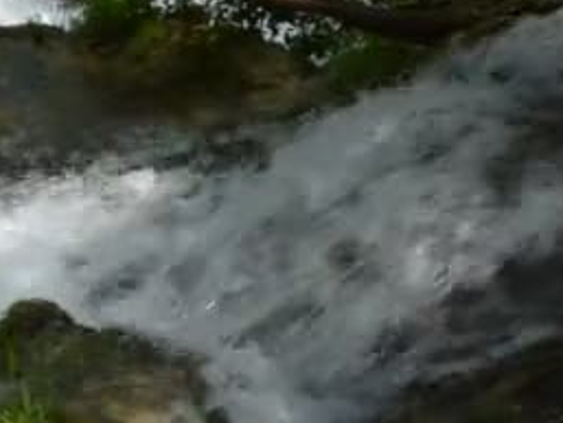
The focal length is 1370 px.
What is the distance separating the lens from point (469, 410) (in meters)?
3.72

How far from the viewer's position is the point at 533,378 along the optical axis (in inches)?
145

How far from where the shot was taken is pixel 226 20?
7.94m

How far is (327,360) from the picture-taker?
174 inches

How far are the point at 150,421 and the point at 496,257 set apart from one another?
1207 millimetres

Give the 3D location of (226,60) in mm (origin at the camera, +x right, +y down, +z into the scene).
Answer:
(-310, -859, 7781)

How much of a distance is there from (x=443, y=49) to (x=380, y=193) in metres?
1.21

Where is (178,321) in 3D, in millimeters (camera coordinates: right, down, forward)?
(-377, 402, 5013)

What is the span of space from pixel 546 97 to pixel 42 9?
268 inches

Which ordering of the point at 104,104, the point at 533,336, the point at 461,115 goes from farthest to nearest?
the point at 104,104 > the point at 461,115 > the point at 533,336

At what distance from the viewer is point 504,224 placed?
452 cm

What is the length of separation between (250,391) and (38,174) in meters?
2.61

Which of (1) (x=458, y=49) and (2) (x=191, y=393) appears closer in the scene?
(2) (x=191, y=393)

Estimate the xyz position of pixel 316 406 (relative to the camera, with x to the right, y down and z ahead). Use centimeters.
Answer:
(10, 59, 422)

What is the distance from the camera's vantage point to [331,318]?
4594 mm

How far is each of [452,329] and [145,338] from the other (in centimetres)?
115

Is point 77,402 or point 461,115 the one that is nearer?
point 77,402

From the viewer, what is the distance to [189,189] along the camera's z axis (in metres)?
6.06

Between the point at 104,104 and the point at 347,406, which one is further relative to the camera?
the point at 104,104

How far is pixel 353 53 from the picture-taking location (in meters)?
6.89

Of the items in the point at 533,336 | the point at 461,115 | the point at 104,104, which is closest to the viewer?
the point at 533,336

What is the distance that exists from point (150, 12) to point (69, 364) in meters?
4.35

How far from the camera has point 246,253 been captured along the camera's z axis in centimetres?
530
